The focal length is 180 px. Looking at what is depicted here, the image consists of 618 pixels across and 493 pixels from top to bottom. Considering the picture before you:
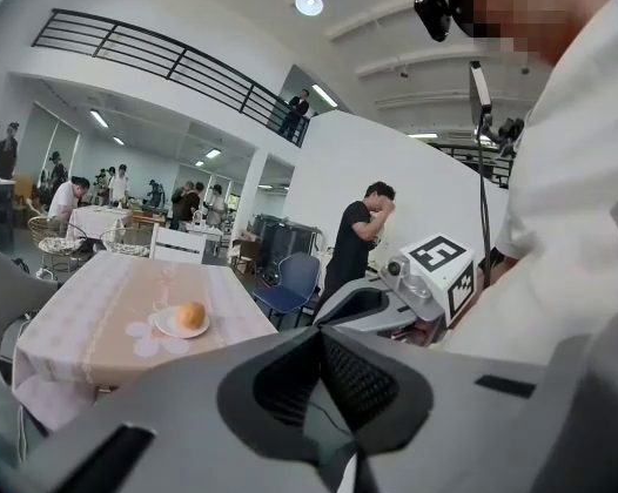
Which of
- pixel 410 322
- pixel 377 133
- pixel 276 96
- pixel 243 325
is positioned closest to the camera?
pixel 410 322

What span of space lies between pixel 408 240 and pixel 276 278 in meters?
1.948

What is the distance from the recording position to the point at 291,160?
3902 millimetres

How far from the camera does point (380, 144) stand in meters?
2.532

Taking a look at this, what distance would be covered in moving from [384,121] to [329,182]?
529.1 centimetres

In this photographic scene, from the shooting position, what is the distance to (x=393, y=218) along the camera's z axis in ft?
7.566

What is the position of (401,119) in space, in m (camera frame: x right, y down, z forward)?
(3.461, -4.897, 5.349)

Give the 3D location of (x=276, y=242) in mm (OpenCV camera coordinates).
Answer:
(-515, -65, 2808)

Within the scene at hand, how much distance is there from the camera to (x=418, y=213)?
2.085 m

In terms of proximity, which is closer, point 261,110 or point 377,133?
point 377,133

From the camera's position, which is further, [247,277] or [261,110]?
[261,110]

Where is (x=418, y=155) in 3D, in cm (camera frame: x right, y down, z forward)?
(157.0, -131.9, 210.8)

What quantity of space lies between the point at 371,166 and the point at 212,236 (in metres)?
3.207

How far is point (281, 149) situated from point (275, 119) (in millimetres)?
821

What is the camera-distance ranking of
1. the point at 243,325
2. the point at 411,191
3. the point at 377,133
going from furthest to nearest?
the point at 377,133, the point at 411,191, the point at 243,325

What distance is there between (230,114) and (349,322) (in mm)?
3903

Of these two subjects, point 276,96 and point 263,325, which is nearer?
point 263,325

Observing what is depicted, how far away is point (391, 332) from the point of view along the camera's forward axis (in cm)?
15.5

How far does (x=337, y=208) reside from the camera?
2.938 meters

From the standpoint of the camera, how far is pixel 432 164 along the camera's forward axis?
1.979 m

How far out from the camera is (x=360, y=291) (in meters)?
0.204

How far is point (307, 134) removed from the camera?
3.796 m

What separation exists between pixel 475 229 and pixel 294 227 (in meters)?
2.408
